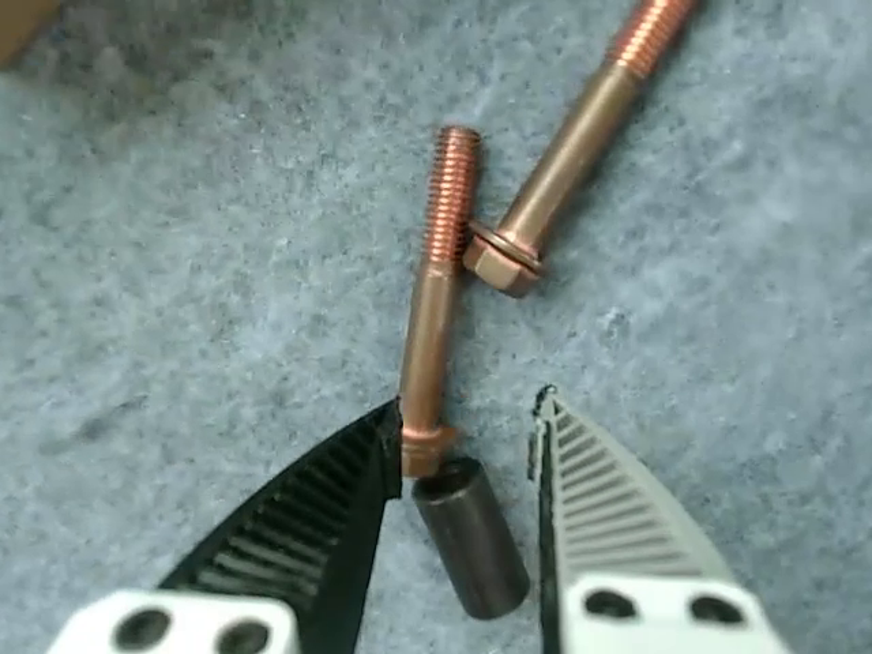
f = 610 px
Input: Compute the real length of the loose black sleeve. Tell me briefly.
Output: Approximately 0.036 m.
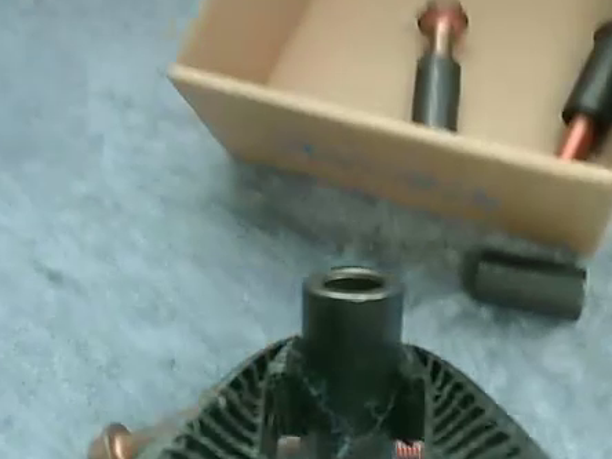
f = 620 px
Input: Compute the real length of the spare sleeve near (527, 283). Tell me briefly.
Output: Approximately 0.044 m.
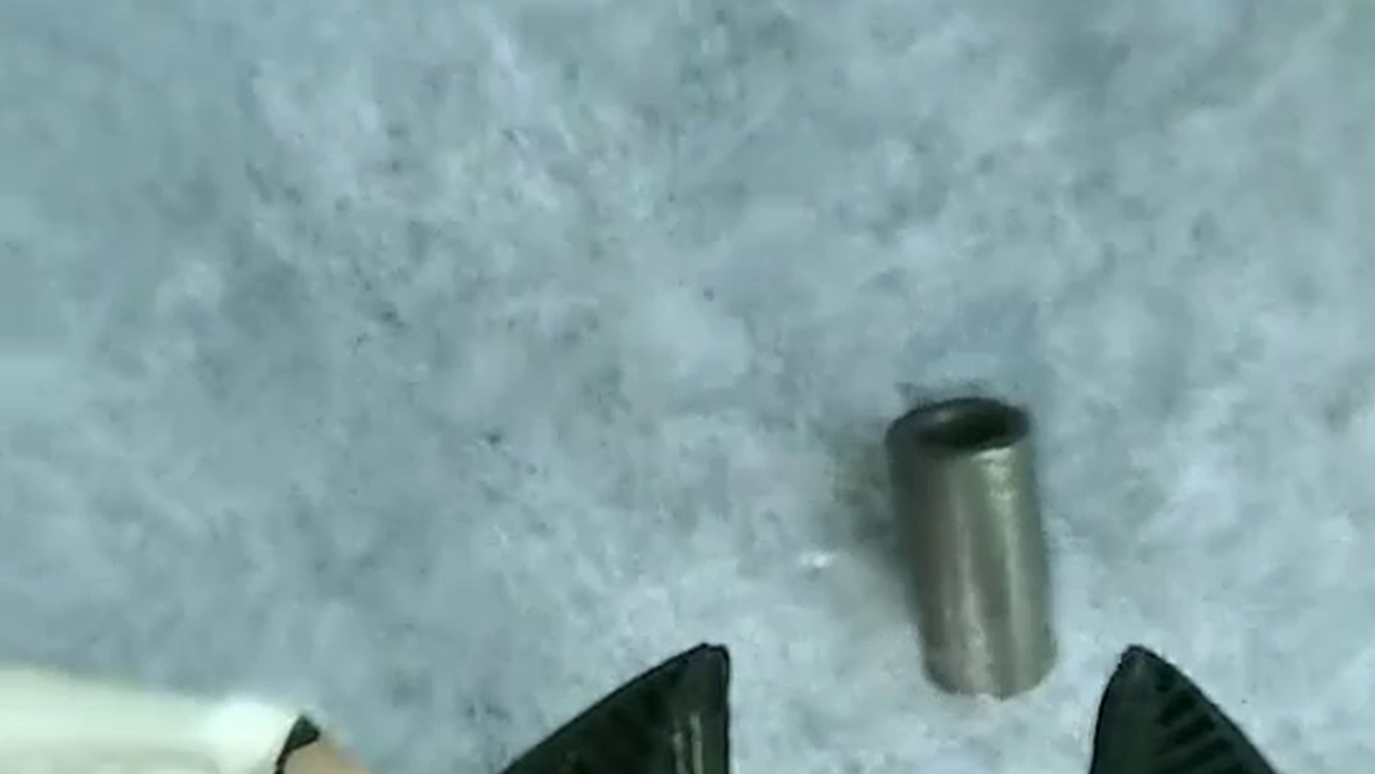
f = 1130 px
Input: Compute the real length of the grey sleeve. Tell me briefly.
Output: Approximately 0.037 m.
